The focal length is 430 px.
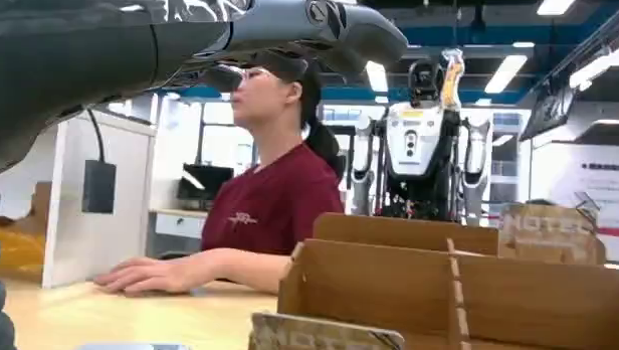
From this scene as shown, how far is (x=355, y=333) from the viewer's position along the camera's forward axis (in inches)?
5.77

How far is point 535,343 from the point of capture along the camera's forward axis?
251 millimetres

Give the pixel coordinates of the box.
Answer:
[463, 320]

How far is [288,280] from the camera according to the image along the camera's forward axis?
25.7 centimetres

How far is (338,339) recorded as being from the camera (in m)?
0.15

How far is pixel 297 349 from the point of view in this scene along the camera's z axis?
0.16 m

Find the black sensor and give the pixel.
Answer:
(98, 186)

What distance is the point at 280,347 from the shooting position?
15.8cm

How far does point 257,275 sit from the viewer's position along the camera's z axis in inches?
25.09
